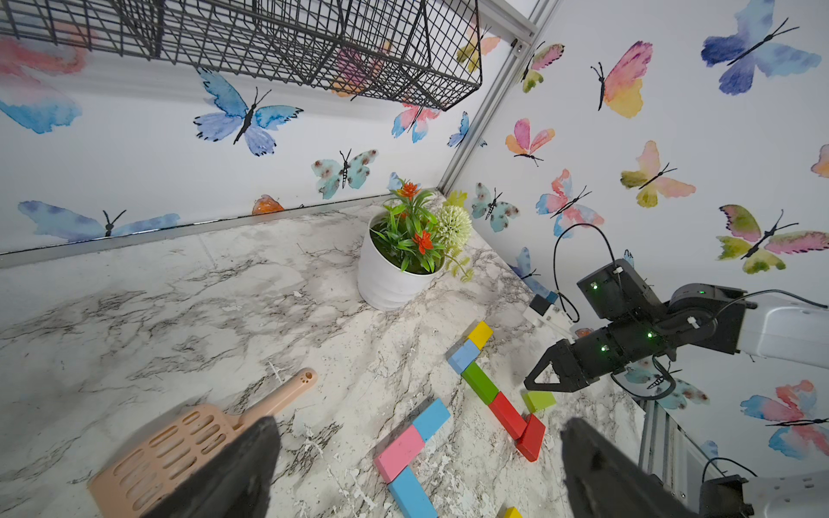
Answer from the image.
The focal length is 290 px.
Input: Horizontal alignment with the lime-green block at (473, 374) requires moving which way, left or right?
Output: Right.
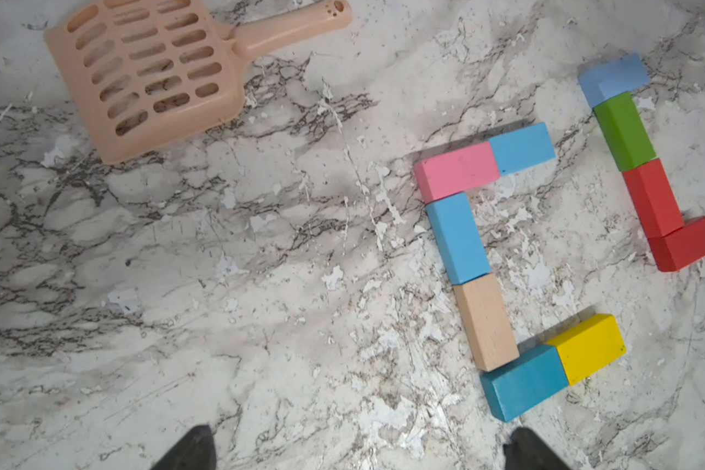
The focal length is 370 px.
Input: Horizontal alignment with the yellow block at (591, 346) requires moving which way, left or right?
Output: Right.
